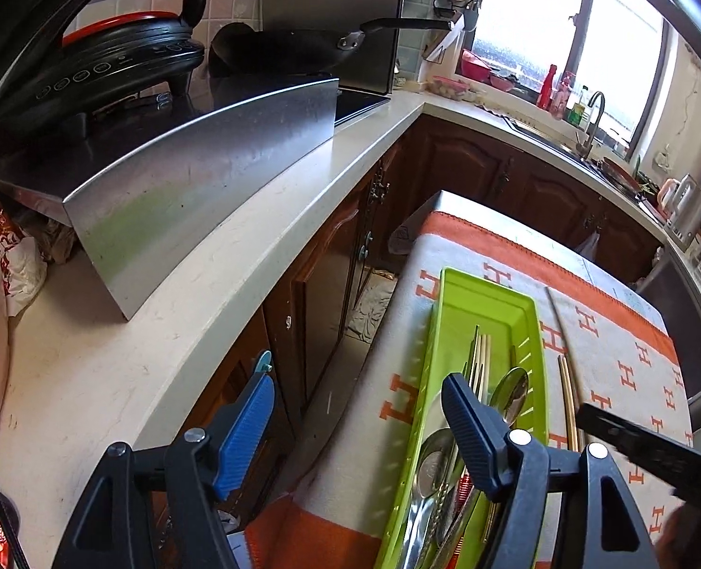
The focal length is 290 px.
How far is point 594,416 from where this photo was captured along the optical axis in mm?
132

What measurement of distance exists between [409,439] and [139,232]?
24.4 centimetres

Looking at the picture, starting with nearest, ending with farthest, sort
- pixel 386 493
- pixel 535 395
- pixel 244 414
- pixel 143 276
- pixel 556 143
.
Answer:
pixel 244 414
pixel 143 276
pixel 386 493
pixel 535 395
pixel 556 143

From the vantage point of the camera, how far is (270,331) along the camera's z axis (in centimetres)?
31.2

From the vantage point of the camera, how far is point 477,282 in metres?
0.295

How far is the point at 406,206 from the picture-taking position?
1.037 metres

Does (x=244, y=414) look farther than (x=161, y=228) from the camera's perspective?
No

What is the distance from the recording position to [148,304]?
0.511 feet

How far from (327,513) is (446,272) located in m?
0.254

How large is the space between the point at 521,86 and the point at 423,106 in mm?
786

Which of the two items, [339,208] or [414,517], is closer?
[414,517]

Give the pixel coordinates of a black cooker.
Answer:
(90, 81)

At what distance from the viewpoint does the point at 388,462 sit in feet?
0.650

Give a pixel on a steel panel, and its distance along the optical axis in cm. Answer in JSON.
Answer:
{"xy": [203, 171], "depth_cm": 17.5}

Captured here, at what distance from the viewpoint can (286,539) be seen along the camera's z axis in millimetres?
148

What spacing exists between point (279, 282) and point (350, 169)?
0.150 m

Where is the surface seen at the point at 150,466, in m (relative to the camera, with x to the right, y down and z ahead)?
(-0.060, 0.053, 0.058)

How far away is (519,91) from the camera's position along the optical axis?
1030mm

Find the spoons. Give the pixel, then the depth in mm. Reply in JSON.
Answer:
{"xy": [431, 470], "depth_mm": 181}

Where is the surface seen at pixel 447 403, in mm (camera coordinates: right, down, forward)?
(38, 46, 103)

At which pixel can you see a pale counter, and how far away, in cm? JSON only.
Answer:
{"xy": [213, 266], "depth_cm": 18.4}

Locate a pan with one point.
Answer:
(285,48)
